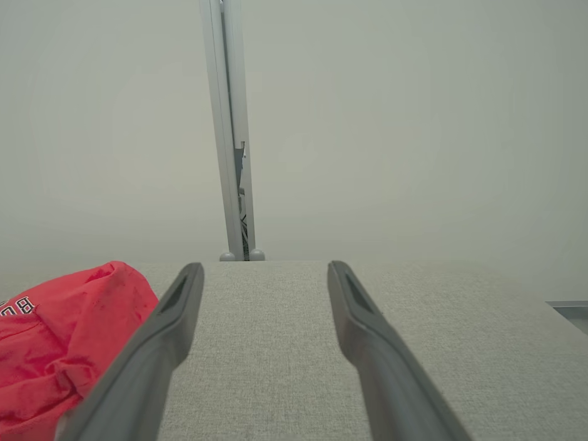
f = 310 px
depth from camera for the spot at pixel column 141, row 19
Roughly is fine. 58 centimetres
distance the spot at pixel column 500, row 276 and the spot at pixel column 273, row 161
Roughly is fine. 46 centimetres
How far is the spot at pixel column 420, row 122 from where the picture was taken? Roughly is fine. 68 centimetres
